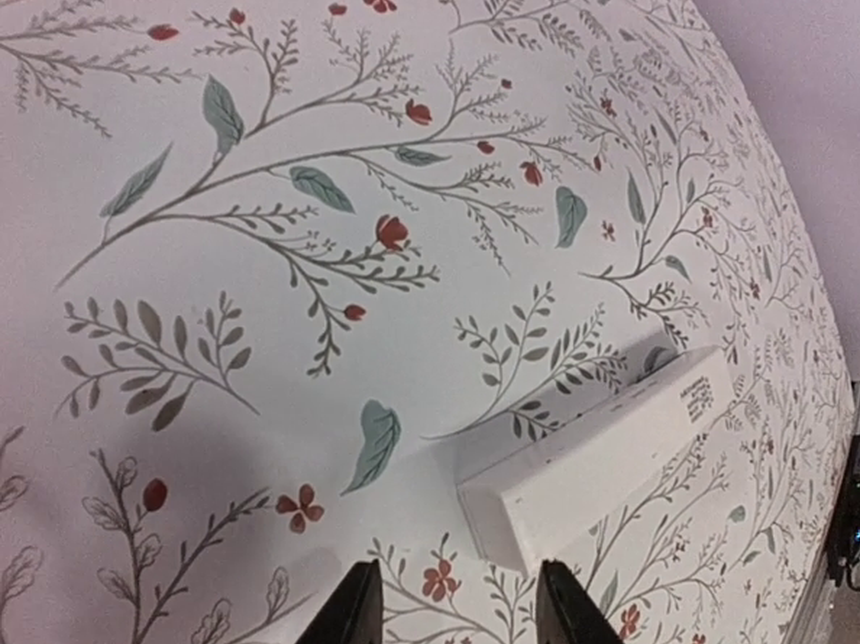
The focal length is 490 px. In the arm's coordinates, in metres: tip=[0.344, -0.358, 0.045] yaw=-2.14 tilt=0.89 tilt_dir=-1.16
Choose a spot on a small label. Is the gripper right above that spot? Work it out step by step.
Small label: at (697, 395)
Where the gripper would land: (370, 552)
Error right in the picture ≈ 0.134 m
Error up in the picture ≈ 0.052 m
Picture right, in the arm's axes = (cos(yaw), sin(yaw)) = (cos(-2.14), sin(-2.14)) = (-0.539, -0.842)
Picture up, in the arm's axes = (-sin(yaw), cos(yaw)) = (0.842, -0.539)
Move = error right × picture right + error up × picture up = 0.134 × (-0.539, -0.842) + 0.052 × (0.842, -0.539) = (-0.028, -0.141) m
Goal = tip + move = (0.344, -0.358) + (-0.028, -0.141) = (0.316, -0.499) m
Length of the move = √((-0.028)² + (-0.141)²) = 0.144 m
Lined up (within 0.02 m)? 0.144 ≥ 0.02, so no
